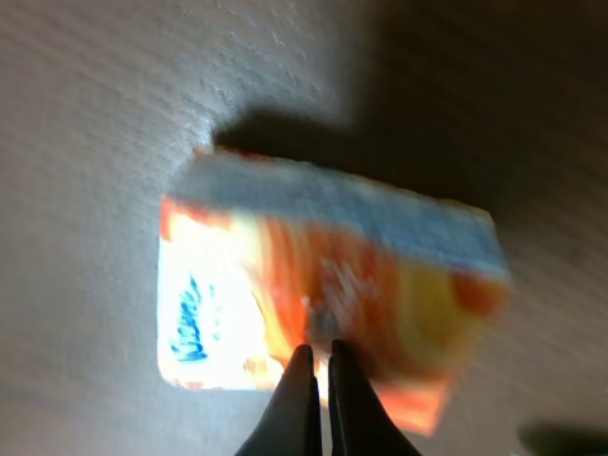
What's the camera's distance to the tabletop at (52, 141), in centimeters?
10.5 centimeters.

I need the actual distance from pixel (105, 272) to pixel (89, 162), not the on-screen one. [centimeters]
3.5 centimeters.

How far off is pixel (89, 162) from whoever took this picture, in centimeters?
10.6 centimeters.

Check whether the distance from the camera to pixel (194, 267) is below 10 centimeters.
Yes.

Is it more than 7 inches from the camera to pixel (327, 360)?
No.

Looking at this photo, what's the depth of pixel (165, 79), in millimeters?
93 millimeters.

